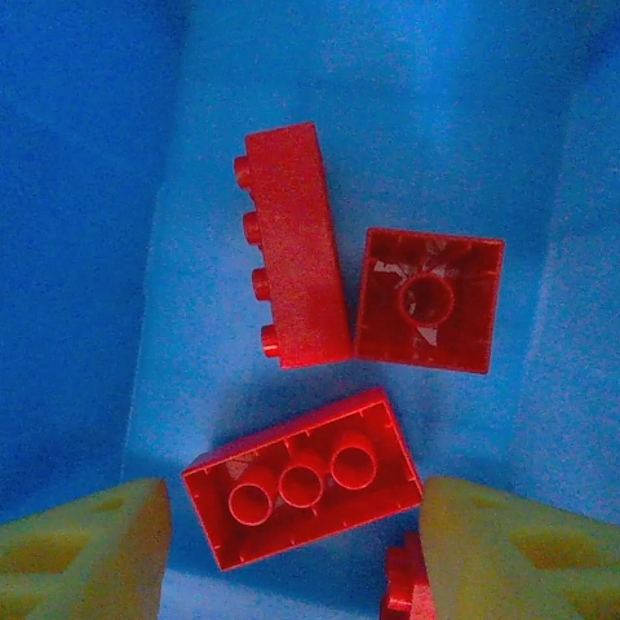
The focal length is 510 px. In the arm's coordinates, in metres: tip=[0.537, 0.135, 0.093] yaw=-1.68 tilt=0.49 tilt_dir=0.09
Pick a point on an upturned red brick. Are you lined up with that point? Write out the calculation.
Upturned red brick: pixel (306, 478)
Going straight down, the gripper lands at: (314, 438)
Error right in the image ≈ -0.003 m
Error up in the image ≈ -0.011 m
Image right, in the arm's axes = (cos(yaw), sin(yaw)) = (cos(-1.68), sin(-1.68)) = (-0.109, -0.994)
Image up, in the arm's axes = (-sin(yaw), cos(yaw)) = (0.994, -0.109)
Move = error right × image right + error up × image up = -0.003 × (-0.109, -0.994) + (-0.011) × (0.994, -0.109) = (-0.011, 0.004) m
Goal = tip + move = (0.537, 0.135) + (-0.011, 0.004) = (0.526, 0.139) m
Length of the move = √((-0.011)² + 0.004²) = 0.012 m
Lined up (within 0.02 m)? 0.012 < 0.02, so yes
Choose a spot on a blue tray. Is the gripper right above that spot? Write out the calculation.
Blue tray: pixel (1, 260)
Going straight down, the gripper lands at: (314, 438)
Error right in the image ≈ -0.059 m
Error up in the image ≈ 0.047 m
Image right, in the arm's axes = (cos(yaw), sin(yaw)) = (cos(-1.68), sin(-1.68)) = (-0.109, -0.994)
Image up, in the arm's axes = (-sin(yaw), cos(yaw)) = (0.994, -0.109)
Move = error right × image right + error up × image up = -0.059 × (-0.109, -0.994) + 0.047 × (0.994, -0.109) = (0.053, 0.054) m
Goal = tip + move = (0.537, 0.135) + (0.053, 0.054) = (0.590, 0.189) m
Length of the move = √(0.053² + 0.054²) = 0.076 m
Lined up (within 0.02 m)? 0.076 ≥ 0.02, so no
